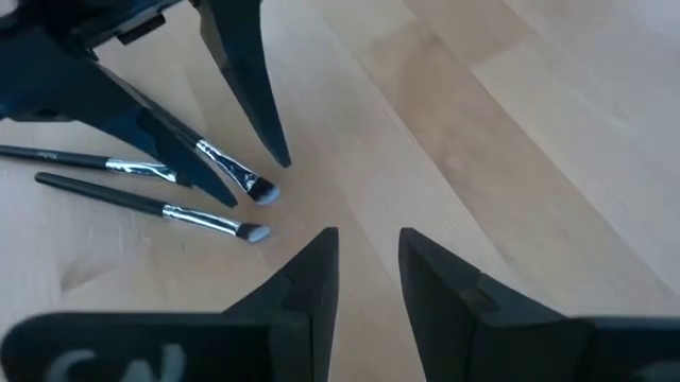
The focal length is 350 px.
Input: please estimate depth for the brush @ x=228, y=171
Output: around 183 mm
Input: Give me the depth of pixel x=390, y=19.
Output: around 213 mm
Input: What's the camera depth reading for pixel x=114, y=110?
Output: around 121 mm
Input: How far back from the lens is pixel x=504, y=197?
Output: around 161 mm
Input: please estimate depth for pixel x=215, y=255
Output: around 167 mm
